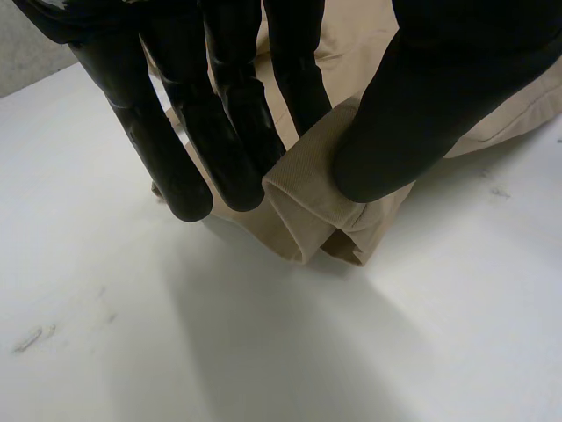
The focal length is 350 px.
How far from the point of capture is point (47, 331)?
0.203 m

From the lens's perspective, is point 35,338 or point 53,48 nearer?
point 35,338

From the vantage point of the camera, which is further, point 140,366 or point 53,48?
point 53,48

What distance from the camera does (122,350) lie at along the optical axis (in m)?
0.185

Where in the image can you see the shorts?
[307,207]

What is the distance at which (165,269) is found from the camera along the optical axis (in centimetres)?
21.6

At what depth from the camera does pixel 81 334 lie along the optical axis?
0.647 feet

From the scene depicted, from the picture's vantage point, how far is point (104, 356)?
18.5 centimetres

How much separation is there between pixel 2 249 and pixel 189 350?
0.205 m

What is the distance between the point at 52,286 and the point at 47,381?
0.071m

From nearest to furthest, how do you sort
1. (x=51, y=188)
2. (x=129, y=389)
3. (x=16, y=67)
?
(x=129, y=389) < (x=51, y=188) < (x=16, y=67)

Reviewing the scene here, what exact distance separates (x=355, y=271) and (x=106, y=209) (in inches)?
8.00

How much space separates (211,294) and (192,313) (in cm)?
1.4

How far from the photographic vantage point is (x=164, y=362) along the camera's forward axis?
17.6 centimetres

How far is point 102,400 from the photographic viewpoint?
0.554ft

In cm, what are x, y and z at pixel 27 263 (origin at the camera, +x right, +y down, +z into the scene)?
(-18.8, 3.6, 25.2)

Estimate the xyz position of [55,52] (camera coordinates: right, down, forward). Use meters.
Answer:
(-0.394, -0.282, 0.595)

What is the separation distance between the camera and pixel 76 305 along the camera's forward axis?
21.2 centimetres
